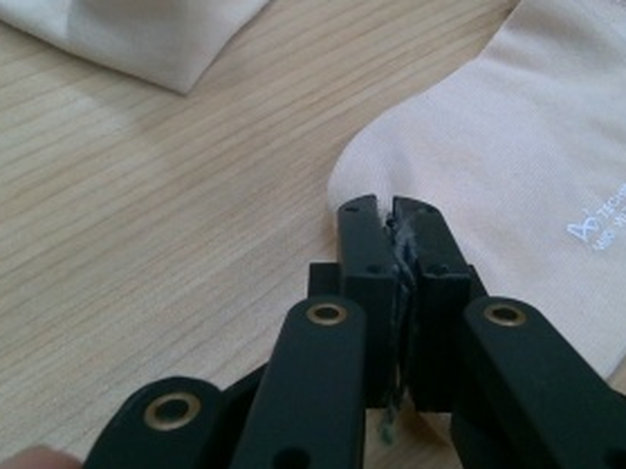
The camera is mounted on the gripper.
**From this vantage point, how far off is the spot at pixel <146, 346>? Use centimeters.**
About 10.8 cm.

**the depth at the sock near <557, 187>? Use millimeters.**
Depth: 128 mm.

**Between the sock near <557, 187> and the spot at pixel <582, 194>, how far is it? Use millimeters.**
About 7 mm apart.

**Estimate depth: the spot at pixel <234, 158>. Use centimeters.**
Roughly 13.4 cm from the viewpoint.

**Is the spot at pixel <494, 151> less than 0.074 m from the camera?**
no

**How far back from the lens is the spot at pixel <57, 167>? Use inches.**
Roughly 5.2 in from the viewpoint.

